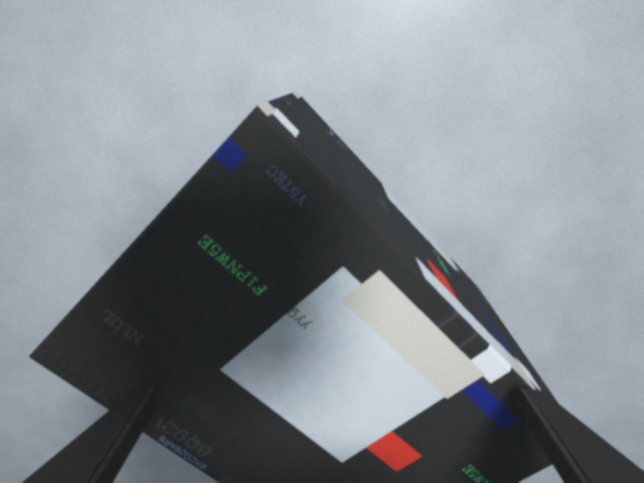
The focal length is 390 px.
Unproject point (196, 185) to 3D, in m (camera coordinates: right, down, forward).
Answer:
(-0.022, -0.010, 0.069)

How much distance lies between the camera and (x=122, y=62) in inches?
5.18

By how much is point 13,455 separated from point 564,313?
0.285m

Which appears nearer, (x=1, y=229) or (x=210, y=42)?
(x=210, y=42)

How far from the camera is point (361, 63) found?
13.0 cm

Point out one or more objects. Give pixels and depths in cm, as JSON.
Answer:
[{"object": "box", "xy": [302, 326], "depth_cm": 8.0}]

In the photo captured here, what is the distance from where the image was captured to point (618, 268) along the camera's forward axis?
15.6cm

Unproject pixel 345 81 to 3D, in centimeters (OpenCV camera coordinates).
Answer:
(0.8, -5.5, 13.2)

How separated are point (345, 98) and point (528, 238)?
0.294 feet

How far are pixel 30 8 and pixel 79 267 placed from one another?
0.094m

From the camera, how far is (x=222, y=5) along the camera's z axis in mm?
124

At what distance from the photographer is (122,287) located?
0.077 m

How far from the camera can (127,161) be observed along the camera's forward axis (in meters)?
0.145

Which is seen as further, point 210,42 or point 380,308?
point 210,42

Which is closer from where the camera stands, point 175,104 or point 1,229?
point 175,104

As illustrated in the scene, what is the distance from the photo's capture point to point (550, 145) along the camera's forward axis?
0.138 meters

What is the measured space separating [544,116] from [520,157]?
0.60 inches

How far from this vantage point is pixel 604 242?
0.499 feet
